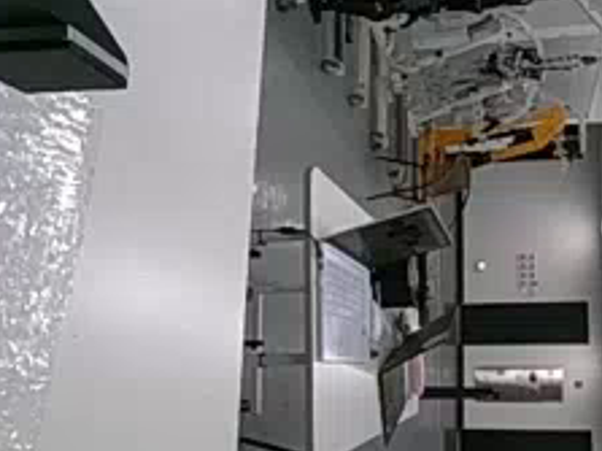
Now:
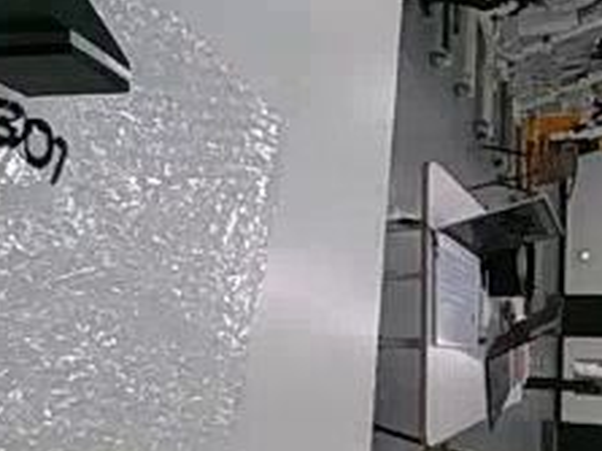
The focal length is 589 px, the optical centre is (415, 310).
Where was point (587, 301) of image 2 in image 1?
[483, 309]
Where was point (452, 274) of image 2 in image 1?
[338, 285]
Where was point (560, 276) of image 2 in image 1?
[458, 286]
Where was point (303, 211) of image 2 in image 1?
[138, 217]
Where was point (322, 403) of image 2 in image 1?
[168, 437]
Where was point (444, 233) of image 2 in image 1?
[328, 243]
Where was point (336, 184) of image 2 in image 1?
[183, 187]
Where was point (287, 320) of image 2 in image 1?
[116, 343]
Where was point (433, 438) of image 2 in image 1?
out of view
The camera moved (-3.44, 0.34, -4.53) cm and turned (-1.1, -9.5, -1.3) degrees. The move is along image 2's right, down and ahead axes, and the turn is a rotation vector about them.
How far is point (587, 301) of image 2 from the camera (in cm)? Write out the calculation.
In image 1: (483, 309)
Lens distortion: small
Corrected for the turn = (483, 309) rotated by (1.1, 9.5, 1.3) degrees = (585, 300)
Disparity in x = 585 − 587 = -2 px, too small to triangulate
Estimated depth ≈ 800.7 cm
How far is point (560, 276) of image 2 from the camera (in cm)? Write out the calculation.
In image 1: (458, 286)
Lens distortion: small
Corrected for the turn = (458, 286) rotated by (1.1, 9.5, 1.3) degrees = (559, 276)
Disparity in x = 559 − 560 = -1 px, too small to triangulate
Estimated depth ≈ 817.9 cm
